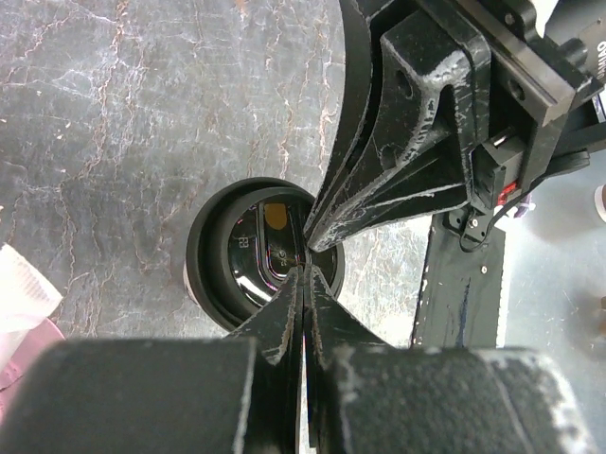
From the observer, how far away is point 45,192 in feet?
0.826

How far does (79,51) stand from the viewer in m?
0.279

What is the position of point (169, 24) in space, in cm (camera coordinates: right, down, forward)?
(-11.9, -17.6, 31.7)

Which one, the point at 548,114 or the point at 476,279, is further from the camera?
the point at 476,279

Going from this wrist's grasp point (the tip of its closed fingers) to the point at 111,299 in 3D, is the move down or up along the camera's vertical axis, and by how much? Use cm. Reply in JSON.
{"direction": "down", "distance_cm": 3.1}

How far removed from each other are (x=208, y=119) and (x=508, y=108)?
0.252 m

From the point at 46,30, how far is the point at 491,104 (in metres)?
0.314

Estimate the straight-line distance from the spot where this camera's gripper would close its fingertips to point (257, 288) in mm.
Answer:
37

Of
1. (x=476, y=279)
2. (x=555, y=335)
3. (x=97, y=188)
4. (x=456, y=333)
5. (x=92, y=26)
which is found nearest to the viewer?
(x=97, y=188)

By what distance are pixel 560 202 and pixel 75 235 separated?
1.936 ft

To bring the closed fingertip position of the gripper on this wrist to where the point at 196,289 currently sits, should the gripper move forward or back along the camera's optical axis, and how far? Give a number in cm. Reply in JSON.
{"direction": "forward", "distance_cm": 2.6}

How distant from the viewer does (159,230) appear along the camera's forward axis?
280 millimetres

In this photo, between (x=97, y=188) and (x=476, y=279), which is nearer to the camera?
(x=97, y=188)

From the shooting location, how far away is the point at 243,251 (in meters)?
0.177

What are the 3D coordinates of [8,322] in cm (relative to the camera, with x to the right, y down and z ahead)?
(-6.3, 2.0, 7.7)

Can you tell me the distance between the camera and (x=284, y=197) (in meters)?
0.193

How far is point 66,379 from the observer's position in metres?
0.033

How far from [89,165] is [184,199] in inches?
2.74

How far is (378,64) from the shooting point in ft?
0.369

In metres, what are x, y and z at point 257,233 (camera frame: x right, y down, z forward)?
(-0.025, 0.002, 0.182)

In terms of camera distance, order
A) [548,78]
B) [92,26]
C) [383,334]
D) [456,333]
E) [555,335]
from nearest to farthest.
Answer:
[548,78] → [92,26] → [383,334] → [456,333] → [555,335]

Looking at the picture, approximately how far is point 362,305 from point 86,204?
24.2cm

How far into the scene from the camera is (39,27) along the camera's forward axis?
27.0 centimetres

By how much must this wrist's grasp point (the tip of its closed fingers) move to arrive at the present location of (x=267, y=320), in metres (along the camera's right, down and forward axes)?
(-0.009, 0.004, -0.057)

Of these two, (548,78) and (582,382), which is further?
(582,382)

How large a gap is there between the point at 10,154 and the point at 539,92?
302mm

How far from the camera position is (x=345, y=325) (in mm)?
89
